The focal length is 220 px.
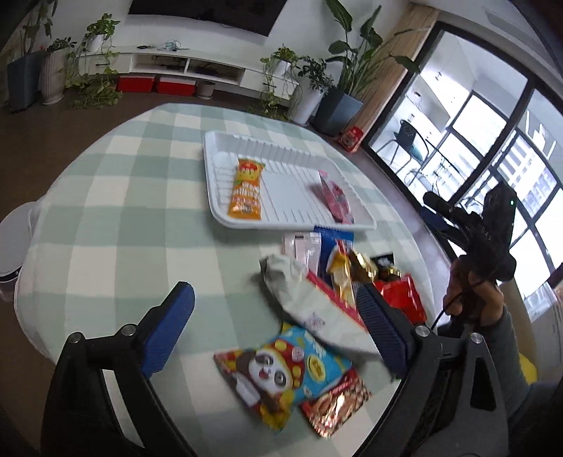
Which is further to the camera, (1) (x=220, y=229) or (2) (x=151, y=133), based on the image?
(2) (x=151, y=133)

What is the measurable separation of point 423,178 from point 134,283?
11.737ft

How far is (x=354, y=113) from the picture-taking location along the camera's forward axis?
2.08 metres

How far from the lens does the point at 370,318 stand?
94 millimetres

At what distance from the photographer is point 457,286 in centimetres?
20.6

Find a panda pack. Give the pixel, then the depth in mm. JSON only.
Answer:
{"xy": [281, 372], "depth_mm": 145}

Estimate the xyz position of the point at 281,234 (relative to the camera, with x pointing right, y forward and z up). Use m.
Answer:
(0.009, 0.289, -0.012)

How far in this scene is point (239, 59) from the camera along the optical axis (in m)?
1.61

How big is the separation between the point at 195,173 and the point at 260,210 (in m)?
0.11

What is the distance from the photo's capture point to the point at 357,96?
2002 millimetres

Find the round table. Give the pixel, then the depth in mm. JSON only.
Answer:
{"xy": [116, 225], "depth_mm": 196}

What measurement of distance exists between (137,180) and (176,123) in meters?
0.18

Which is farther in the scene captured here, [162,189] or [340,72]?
[340,72]

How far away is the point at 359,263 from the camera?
0.25 metres

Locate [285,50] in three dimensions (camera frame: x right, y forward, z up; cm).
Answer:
(9.4, 150.2, 159.7)

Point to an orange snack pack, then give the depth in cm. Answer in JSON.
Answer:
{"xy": [245, 193], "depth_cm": 28.0}

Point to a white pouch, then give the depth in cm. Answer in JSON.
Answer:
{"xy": [309, 306], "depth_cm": 19.6}

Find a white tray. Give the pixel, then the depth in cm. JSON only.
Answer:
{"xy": [299, 183], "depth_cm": 39.0}

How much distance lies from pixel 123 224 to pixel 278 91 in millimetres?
1970

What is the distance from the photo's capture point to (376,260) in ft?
1.01

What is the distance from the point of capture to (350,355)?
180mm

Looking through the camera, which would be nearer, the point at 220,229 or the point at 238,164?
the point at 220,229

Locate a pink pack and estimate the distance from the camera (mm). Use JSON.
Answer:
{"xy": [336, 200], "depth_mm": 355}
